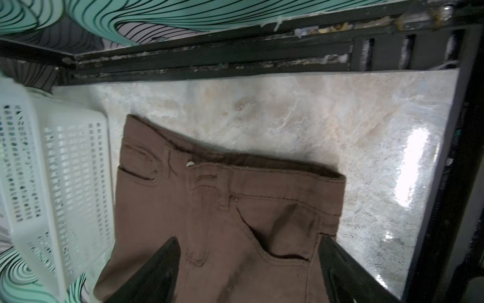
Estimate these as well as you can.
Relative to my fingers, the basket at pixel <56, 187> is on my left.
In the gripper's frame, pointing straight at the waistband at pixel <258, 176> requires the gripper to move down.
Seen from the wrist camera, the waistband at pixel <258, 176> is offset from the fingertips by 1.4 cm to the right.
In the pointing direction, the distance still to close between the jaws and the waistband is 9.8 cm.
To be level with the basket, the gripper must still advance 14.6 cm.
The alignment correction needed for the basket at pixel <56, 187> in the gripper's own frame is 28.9 cm to the left and 7.7 cm down.
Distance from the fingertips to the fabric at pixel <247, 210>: 12.1 cm.
